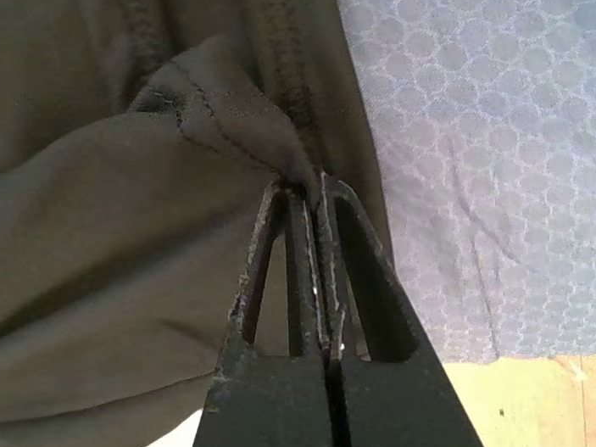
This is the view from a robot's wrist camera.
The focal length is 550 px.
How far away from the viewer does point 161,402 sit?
roughly 174 millimetres
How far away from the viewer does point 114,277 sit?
roughly 154 millimetres
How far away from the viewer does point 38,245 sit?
roughly 145 millimetres
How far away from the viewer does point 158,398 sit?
roughly 175 millimetres
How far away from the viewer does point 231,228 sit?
roughly 144 millimetres
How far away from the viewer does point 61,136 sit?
roughly 132 millimetres
